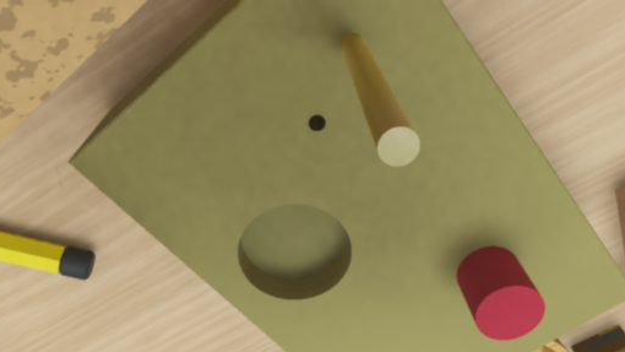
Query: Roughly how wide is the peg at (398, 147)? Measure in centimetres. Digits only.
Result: 0.6
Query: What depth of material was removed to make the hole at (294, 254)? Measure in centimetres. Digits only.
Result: 1.0
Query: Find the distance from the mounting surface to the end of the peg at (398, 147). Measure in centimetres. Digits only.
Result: 5.9
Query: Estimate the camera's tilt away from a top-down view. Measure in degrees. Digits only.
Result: 25
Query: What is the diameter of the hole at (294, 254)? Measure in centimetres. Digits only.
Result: 3.1
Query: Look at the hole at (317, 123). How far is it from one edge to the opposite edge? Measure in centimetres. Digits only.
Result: 0.4
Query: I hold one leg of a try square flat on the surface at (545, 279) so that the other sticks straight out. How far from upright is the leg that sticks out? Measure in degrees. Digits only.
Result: 0
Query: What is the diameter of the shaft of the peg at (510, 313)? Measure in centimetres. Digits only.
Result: 1.8
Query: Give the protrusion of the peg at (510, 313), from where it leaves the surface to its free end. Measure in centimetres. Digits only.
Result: 1.8
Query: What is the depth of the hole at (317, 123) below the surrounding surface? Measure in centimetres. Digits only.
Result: 0.8
